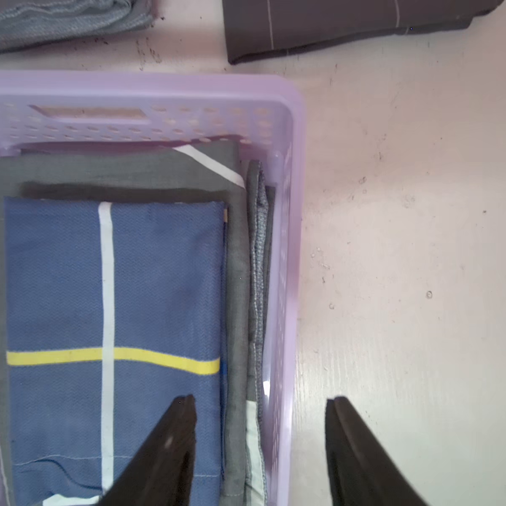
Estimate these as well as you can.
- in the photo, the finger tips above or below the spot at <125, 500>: above
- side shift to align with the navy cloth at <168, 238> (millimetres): 65 left
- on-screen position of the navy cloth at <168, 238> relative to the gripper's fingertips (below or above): above
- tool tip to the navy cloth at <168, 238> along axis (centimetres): 10.1
